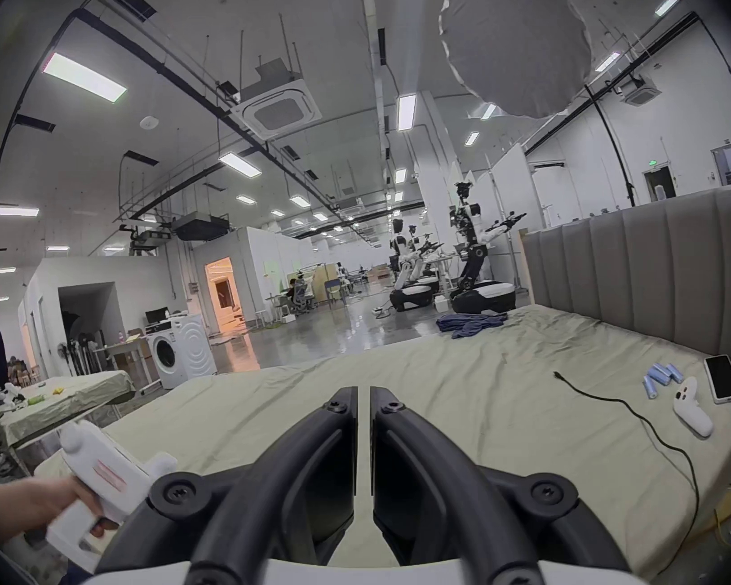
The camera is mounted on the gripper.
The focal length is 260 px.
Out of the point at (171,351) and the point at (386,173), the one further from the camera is the point at (386,173).
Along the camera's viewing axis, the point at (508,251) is 3.42 metres out.
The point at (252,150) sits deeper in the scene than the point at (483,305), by 1.81 metres.
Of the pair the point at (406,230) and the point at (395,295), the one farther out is the point at (406,230).
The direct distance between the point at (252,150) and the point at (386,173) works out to 4.90 metres.
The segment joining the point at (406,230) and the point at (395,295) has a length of 1.57 metres.
